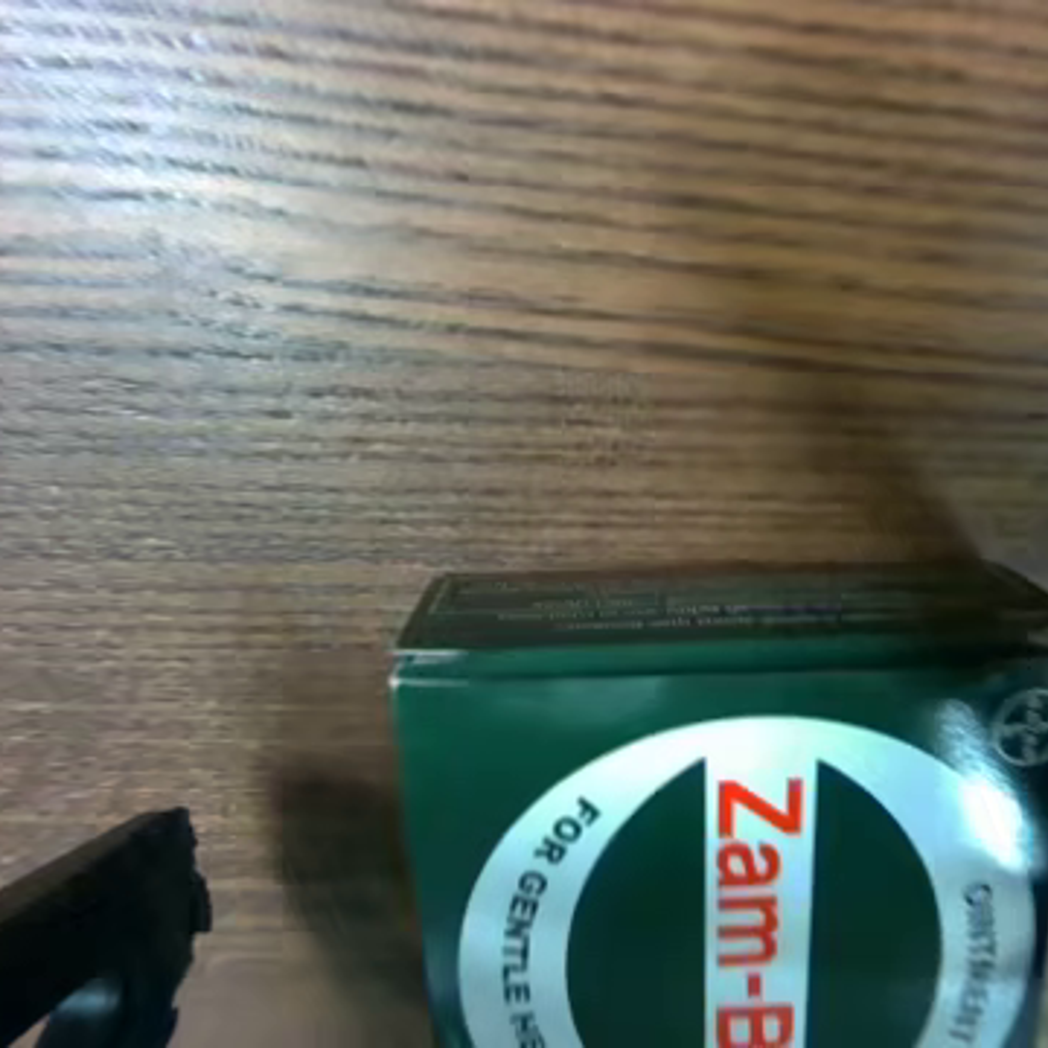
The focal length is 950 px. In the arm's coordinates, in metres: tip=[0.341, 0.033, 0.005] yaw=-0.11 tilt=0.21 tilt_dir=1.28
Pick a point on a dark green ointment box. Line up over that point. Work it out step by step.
Dark green ointment box: at (735, 758)
Spot straight below the gripper: (649, 860)
Offset right in the image ≈ 0.007 m
Offset up in the image ≈ 0.017 m
Image right, in the arm's axes = (cos(yaw), sin(yaw)) = (cos(-0.11), sin(-0.11)) = (0.994, -0.110)
Image up, in the arm's axes = (-sin(yaw), cos(yaw)) = (0.110, 0.994)
Move = offset right · image right + offset up · image up = 0.007 · (0.994, -0.110) + 0.017 · (0.110, 0.994) = (0.009, 0.016) m
Target = tip + move = (0.341, 0.033) + (0.009, 0.016) = (0.350, 0.049) m
Distance to move = √(0.009² + 0.016²) = 0.018 m
Lined up already (within 0.02 m)? 0.018 < 0.02, so yes
